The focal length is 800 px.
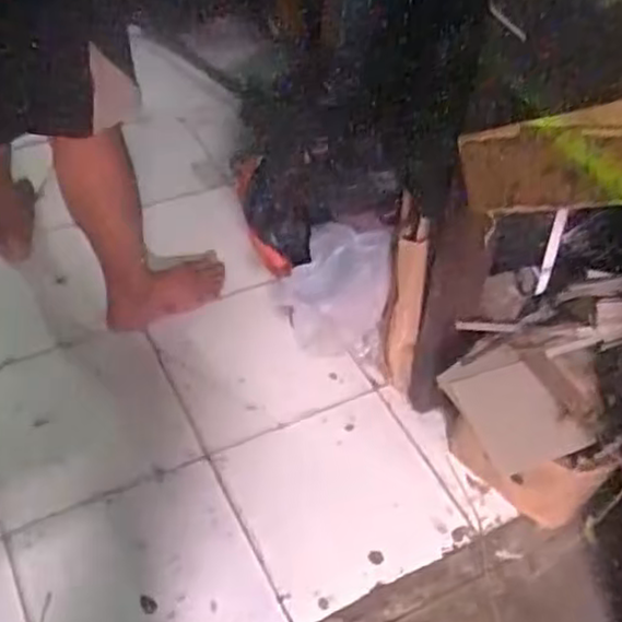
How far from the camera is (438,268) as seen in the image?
1.161m

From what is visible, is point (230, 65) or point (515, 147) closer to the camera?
point (515, 147)

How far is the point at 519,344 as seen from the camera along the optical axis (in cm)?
109.7

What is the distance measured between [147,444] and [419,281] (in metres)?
0.472

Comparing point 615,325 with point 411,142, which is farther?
point 411,142

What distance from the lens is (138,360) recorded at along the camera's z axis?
1.322 m

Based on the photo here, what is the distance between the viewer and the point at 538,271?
1101 mm

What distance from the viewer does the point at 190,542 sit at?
1.105m

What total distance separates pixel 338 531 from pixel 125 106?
66.0 centimetres

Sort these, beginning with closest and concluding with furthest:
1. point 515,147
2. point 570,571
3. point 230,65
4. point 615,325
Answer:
point 515,147
point 615,325
point 570,571
point 230,65

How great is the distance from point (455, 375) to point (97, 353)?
59.2 centimetres

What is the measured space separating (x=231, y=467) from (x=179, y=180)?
76.3cm

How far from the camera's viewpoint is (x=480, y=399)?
1.123 m

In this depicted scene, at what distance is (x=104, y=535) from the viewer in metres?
1.103

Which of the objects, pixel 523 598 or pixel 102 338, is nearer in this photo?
pixel 523 598

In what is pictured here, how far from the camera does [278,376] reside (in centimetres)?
128.9

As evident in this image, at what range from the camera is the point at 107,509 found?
1.130 m

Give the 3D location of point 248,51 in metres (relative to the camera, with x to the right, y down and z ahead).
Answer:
(-0.148, -0.617, 1.889)

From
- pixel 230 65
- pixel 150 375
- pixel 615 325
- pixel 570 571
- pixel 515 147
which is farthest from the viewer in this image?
pixel 230 65

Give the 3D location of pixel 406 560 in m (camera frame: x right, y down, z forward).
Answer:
(0.133, 0.348, 1.120)

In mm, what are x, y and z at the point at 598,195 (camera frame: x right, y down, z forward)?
(271, -109, 740)

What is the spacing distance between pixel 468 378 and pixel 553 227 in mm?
241

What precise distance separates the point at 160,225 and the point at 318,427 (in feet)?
1.812
